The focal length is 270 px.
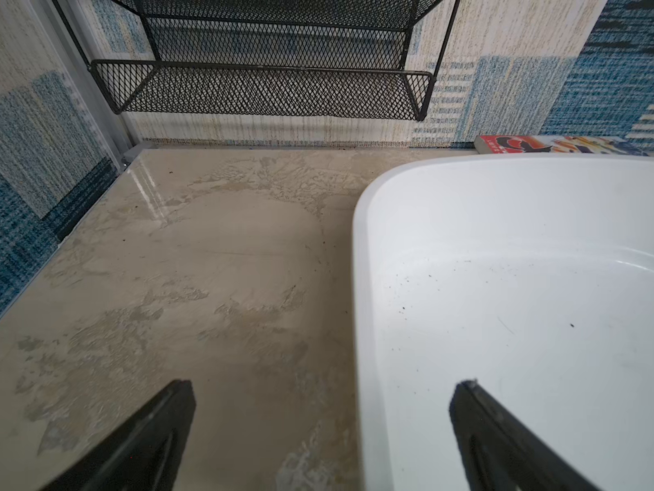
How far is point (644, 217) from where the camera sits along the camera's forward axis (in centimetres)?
22.1

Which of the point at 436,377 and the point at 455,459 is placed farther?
the point at 436,377

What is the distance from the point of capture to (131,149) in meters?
0.387

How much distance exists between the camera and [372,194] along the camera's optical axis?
18.2 centimetres

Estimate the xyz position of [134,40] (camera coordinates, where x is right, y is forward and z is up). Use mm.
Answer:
(-243, 340, 243)

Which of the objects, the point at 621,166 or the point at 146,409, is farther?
the point at 621,166

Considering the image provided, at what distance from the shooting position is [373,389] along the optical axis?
0.304 ft

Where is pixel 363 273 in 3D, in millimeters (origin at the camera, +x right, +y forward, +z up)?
(17, 127, -12)

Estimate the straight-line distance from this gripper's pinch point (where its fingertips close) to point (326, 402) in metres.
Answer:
0.095

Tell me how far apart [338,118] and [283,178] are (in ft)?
0.442

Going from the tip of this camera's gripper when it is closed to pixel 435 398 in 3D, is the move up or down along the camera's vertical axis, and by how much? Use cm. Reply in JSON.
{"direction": "down", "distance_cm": 4.2}

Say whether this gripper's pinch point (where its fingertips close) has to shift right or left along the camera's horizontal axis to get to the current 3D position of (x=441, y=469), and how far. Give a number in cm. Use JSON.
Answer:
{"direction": "right", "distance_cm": 6.3}

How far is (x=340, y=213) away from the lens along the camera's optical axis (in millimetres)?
301

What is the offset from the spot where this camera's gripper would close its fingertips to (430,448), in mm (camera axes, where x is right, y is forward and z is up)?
(59, 64, -61)

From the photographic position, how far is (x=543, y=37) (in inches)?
13.29

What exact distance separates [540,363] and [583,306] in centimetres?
6.9

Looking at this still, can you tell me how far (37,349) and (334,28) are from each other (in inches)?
16.15

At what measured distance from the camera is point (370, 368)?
97 millimetres

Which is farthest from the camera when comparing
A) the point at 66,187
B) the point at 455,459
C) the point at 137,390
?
the point at 66,187

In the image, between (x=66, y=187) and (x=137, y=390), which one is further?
(x=66, y=187)

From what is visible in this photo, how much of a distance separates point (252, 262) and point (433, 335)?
0.534ft

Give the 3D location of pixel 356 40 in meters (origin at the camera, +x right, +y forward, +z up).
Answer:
(0.037, 0.340, 0.241)

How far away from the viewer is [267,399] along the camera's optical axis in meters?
0.181

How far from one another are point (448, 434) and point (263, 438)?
109 mm

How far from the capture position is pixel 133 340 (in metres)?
0.204

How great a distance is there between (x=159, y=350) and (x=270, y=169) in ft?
0.756

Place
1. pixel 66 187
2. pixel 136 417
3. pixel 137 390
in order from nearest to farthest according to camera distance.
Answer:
pixel 136 417 < pixel 137 390 < pixel 66 187
